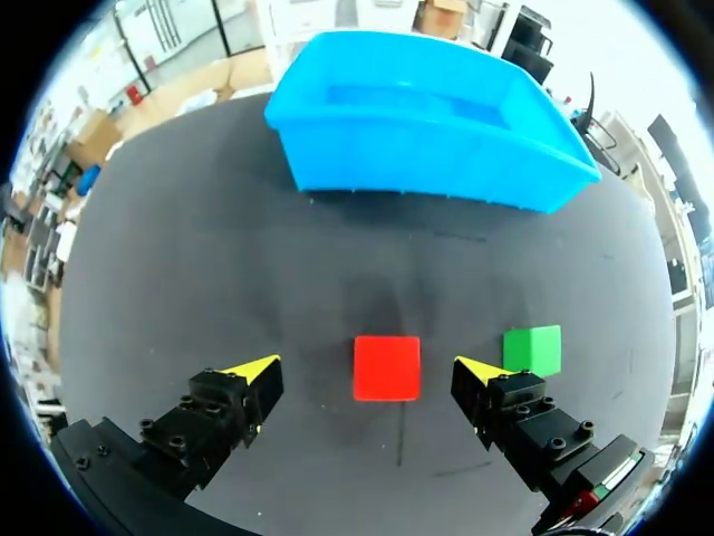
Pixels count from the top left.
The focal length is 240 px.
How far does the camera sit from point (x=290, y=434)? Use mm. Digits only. 110
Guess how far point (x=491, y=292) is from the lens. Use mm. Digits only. 142
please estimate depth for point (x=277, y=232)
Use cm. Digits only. 14.5
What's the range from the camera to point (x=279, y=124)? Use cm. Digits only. 9.4
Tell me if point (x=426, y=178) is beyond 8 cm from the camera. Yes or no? Yes
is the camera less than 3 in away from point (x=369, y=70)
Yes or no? No
